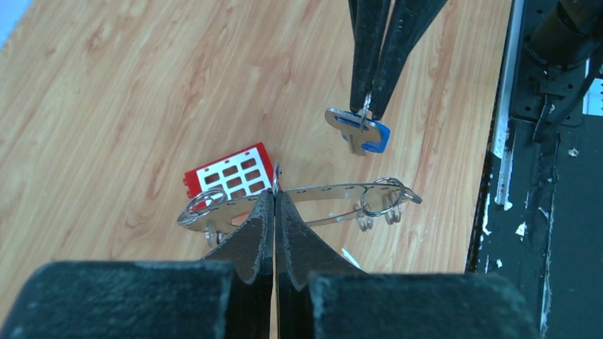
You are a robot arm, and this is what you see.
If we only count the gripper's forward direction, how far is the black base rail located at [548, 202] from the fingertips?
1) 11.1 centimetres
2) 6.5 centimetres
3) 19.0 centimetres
1) 11.1 centimetres
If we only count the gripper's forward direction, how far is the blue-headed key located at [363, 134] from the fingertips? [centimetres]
1.0 centimetres
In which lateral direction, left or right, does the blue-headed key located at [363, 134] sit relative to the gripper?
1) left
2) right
2) right
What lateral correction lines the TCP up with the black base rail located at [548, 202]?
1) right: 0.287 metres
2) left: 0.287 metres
1) right: 0.287 metres
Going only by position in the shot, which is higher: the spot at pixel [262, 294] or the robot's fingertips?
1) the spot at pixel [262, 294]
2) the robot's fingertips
2) the robot's fingertips
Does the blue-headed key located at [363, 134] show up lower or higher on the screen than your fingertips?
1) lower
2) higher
2) higher
